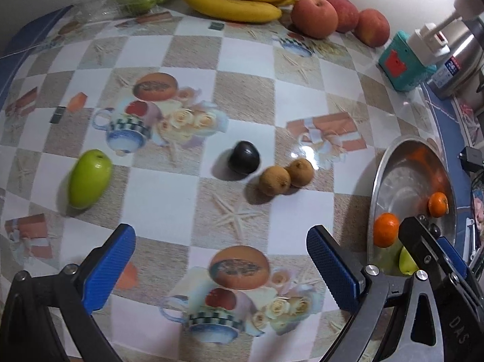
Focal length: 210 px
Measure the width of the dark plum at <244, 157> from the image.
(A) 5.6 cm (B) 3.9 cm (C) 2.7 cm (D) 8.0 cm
(C)
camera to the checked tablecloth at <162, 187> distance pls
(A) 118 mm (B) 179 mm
(B)
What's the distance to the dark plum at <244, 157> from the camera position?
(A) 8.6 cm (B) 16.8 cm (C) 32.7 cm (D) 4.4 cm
(B)
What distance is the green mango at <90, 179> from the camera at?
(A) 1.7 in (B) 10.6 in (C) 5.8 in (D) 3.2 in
(C)
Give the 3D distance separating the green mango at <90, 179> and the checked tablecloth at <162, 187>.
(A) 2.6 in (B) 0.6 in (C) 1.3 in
(A)
